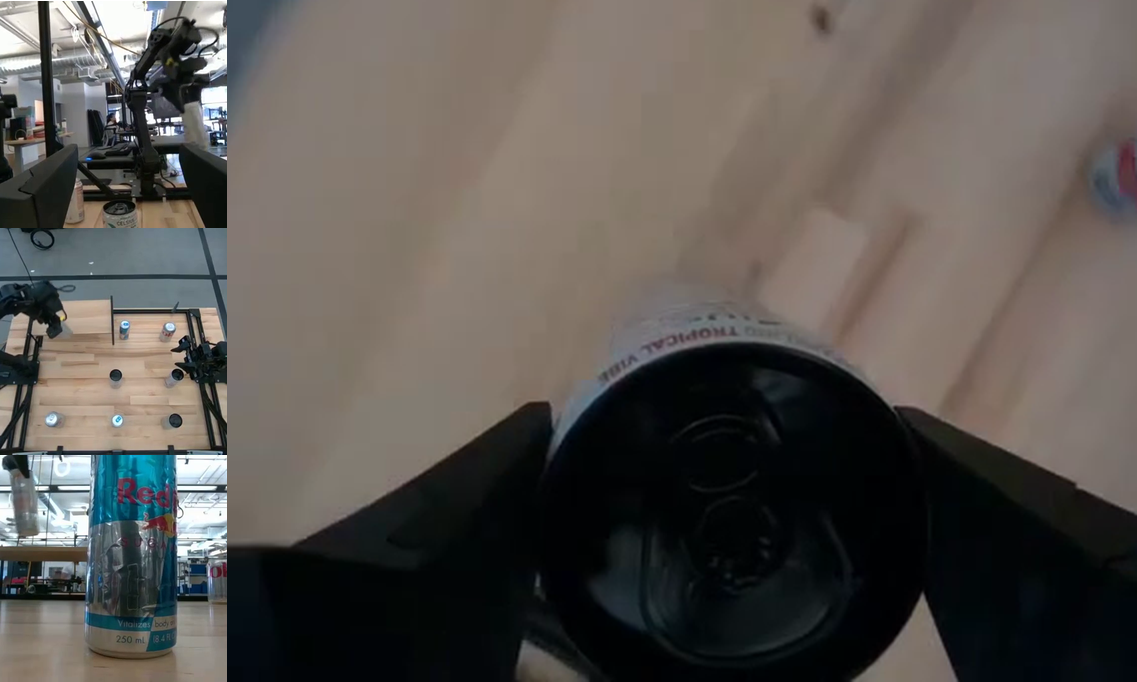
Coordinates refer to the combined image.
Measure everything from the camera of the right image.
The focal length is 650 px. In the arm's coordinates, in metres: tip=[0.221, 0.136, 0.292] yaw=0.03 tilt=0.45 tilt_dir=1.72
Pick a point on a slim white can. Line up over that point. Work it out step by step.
Slim white can: at (721, 503)
Spot straight below the gripper: (736, 442)
Gap right in the picture ~ -0.002 m
Gap up in the picture ~ -0.008 m
Picture right, in the arm's axes = (cos(yaw), sin(yaw)) = (cos(0.03), sin(0.03)) = (1.000, 0.030)
Picture up, in the arm's axes = (-sin(yaw), cos(yaw)) = (-0.030, 1.000)
Move = gap right * picture right + gap up * picture up = -0.002 * (1.000, 0.030) + (-0.008) * (-0.030, 1.000) = (-0.002, -0.008) m
Goal = tip + move = (0.221, 0.136) + (-0.002, -0.008) = (0.219, 0.128) m
Distance to move = sqrt((-0.002)**2 + (-0.008)**2) = 0.008 m
Already lined up (within 0.02 m)? 0.008 < 0.02, so yes
